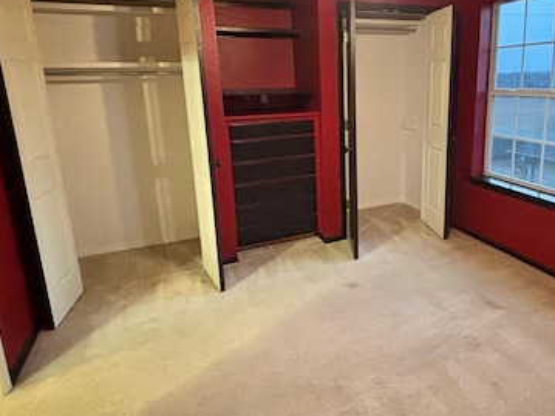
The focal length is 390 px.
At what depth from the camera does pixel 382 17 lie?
11.7ft

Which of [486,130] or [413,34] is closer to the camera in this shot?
[486,130]

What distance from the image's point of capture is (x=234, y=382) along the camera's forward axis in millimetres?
2140

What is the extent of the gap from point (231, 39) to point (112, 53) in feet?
3.10

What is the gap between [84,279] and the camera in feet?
11.1

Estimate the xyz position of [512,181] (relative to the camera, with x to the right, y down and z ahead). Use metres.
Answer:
(2.00, -0.22, 3.02)

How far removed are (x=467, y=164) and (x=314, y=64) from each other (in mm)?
1642

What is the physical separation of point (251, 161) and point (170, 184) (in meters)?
0.86

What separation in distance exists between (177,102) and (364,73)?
6.13ft

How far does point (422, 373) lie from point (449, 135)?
6.49 ft

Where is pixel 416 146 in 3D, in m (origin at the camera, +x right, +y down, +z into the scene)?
(1.57, -0.69, 4.10)

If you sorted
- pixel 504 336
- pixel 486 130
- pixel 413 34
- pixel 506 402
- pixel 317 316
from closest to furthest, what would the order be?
pixel 506 402 → pixel 504 336 → pixel 317 316 → pixel 486 130 → pixel 413 34

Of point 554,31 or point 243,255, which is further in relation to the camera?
point 243,255

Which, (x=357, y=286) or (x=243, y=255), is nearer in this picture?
(x=357, y=286)

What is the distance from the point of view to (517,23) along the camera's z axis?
8.93 feet

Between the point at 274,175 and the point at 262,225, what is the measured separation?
46 centimetres

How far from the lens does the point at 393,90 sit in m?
4.07

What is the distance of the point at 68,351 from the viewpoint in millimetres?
2558

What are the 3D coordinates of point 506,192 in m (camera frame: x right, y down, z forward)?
(1.87, -0.13, 2.92)

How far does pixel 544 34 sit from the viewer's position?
8.21ft

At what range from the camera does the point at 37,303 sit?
9.05ft

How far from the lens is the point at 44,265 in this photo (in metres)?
2.65

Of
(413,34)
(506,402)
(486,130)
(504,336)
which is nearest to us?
(506,402)
